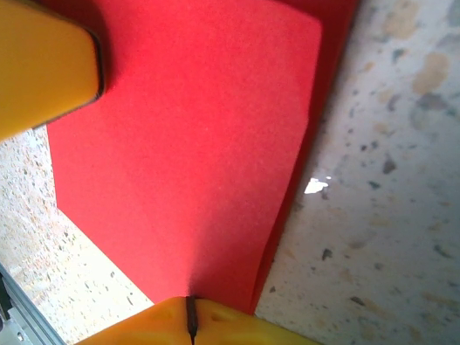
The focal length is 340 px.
the red paper at (175, 169) depth from viewpoint (centimeters): 8
Cam-frame end effector up/down to face the red paper at (175, 169): up
